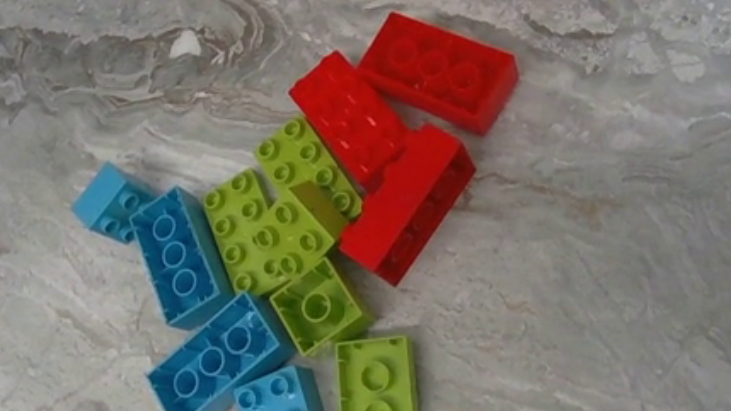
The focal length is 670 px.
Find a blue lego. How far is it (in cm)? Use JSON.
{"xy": [172, 231], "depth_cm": 33.7}
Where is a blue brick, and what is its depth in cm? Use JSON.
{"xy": [244, 341], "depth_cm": 30.6}
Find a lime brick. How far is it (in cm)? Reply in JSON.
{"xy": [319, 311], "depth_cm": 29.4}
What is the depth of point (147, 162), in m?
0.37
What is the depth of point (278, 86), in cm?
34.9
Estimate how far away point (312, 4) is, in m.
0.35
